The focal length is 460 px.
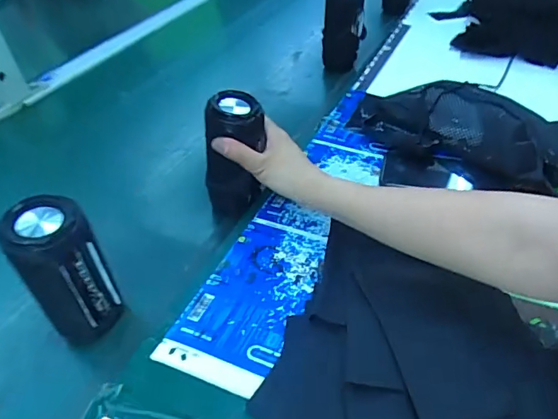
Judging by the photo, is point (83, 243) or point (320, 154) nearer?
point (83, 243)

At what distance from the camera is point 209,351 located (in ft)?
1.39

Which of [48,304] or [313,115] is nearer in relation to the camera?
[48,304]

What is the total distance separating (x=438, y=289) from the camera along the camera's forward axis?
1.409 ft

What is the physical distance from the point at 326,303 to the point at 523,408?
182mm

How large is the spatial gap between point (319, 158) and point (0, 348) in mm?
413

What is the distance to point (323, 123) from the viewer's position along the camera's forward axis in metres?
0.70

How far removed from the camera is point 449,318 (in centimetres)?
41.2

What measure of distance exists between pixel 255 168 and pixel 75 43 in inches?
36.75

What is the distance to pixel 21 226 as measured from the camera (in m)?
0.38

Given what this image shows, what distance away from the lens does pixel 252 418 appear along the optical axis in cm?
37.7

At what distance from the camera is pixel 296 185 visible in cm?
50.7

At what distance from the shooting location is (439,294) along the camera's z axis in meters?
0.43

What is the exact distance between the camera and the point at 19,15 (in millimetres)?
1109

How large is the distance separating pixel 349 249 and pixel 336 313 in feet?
0.35

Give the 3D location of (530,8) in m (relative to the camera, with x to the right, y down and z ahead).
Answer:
(0.483, -0.386, 0.852)

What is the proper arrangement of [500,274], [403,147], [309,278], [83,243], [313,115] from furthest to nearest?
[313,115] → [403,147] → [309,278] → [83,243] → [500,274]

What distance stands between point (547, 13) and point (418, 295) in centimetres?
71.9

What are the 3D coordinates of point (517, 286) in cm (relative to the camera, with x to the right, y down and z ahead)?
(18.6, 5.9, 34.6)

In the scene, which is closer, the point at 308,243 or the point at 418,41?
the point at 308,243

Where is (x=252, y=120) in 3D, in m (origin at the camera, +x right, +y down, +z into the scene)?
(-0.028, -0.096, 0.501)

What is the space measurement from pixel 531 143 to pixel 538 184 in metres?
0.05

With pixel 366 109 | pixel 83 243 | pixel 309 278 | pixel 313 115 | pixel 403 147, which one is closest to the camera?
pixel 83 243
